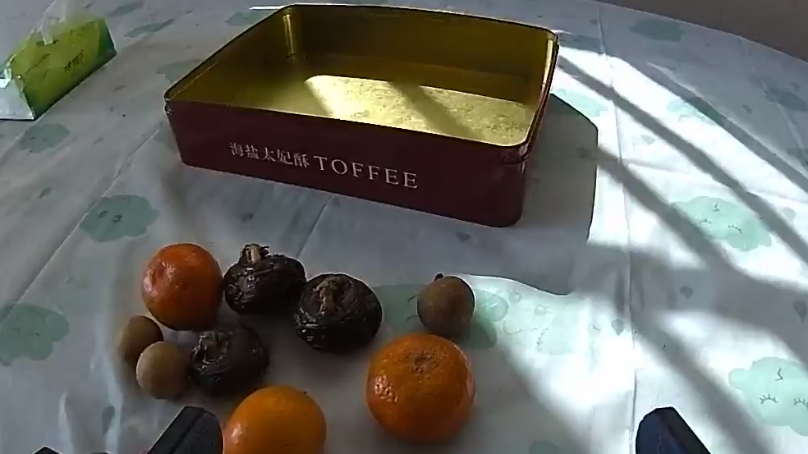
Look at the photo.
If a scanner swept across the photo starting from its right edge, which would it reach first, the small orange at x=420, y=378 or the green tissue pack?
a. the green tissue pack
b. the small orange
b.
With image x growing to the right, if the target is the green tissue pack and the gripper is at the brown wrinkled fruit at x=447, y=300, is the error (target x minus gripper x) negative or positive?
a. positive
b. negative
b.
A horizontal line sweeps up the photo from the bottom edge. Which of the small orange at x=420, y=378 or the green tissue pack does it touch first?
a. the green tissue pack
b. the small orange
b.
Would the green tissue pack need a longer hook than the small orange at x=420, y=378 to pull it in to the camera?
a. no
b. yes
b.
